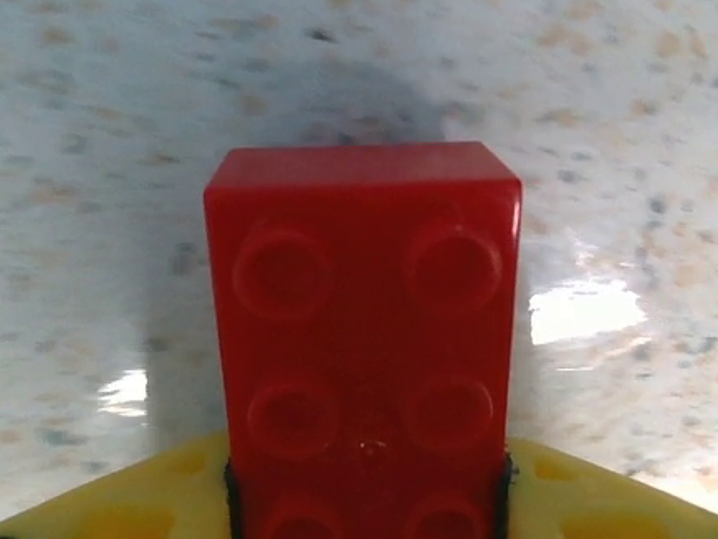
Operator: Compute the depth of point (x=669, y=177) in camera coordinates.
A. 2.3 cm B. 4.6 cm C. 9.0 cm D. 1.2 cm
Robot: C.
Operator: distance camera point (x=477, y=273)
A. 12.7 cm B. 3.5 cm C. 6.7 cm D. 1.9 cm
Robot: C.
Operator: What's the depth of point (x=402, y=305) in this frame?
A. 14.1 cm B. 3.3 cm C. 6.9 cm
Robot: C.
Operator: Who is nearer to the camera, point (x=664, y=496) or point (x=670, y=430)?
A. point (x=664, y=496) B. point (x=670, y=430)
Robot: A.
